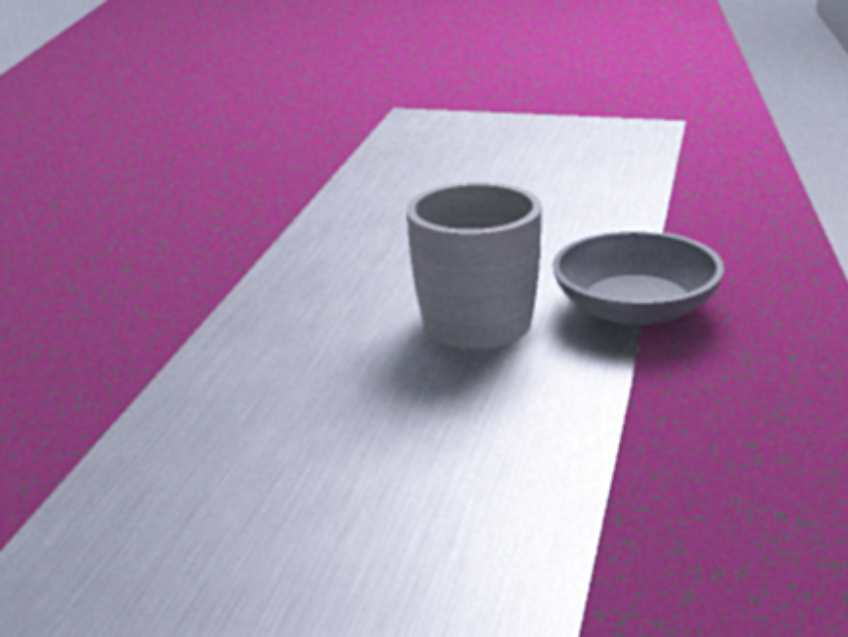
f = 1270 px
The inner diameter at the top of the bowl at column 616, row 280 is 0.079 m.
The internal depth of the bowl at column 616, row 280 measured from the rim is 0.019 m.
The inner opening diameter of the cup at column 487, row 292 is 0.057 m.
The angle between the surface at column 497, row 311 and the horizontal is 83 deg.
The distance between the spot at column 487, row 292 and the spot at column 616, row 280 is 0.096 m.
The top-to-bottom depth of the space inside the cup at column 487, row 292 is 0.056 m.
